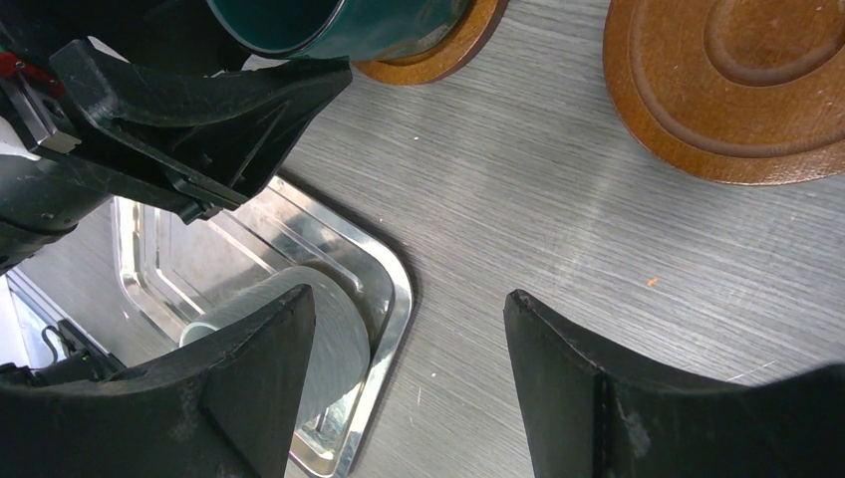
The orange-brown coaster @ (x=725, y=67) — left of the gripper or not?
No.

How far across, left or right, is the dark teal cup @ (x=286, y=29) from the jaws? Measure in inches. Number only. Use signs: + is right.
-1.9

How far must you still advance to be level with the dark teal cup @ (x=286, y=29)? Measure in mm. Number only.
95

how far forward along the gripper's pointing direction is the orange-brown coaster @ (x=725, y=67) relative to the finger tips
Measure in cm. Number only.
6.7

